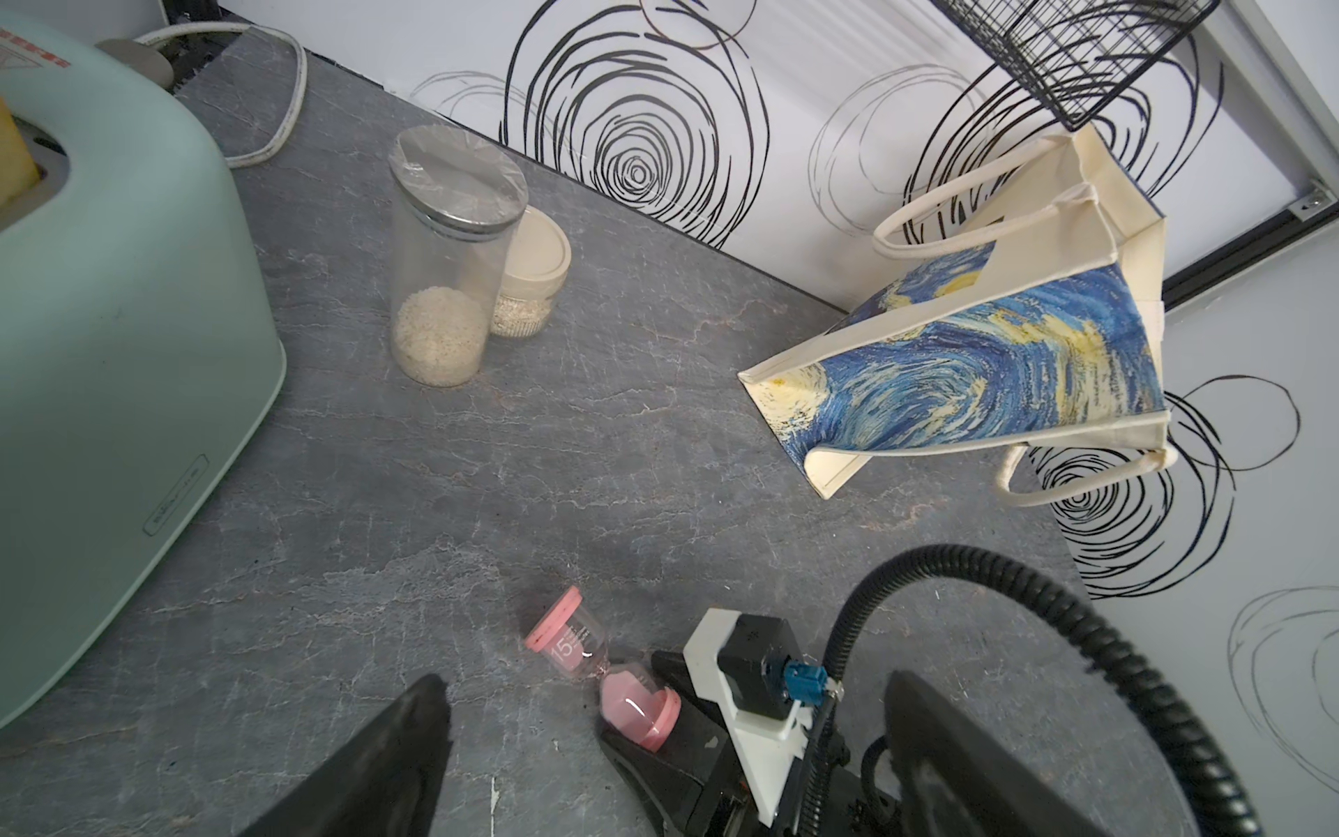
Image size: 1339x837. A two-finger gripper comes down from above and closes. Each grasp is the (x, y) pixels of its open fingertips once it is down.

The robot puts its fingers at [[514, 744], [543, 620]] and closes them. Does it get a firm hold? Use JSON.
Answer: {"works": false, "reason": "finger_hits_object"}

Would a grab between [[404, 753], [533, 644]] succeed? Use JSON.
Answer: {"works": false, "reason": "finger_hits_object"}

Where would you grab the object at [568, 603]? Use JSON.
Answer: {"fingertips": [[552, 698], [557, 566]]}

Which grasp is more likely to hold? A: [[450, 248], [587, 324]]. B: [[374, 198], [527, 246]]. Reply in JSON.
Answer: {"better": "B", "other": "finger_hits_object"}

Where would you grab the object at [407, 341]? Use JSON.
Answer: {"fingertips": [[367, 190], [534, 241]]}

